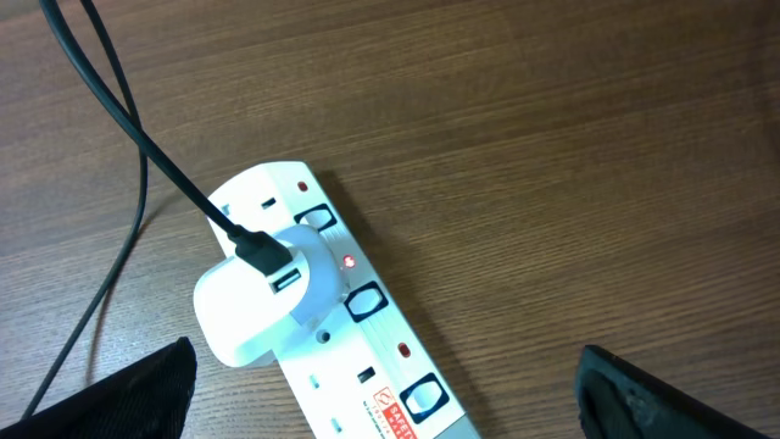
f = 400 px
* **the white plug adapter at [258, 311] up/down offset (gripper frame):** 4 cm down
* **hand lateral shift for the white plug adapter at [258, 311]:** 6 cm left
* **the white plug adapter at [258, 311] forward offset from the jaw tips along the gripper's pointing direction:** 7 cm
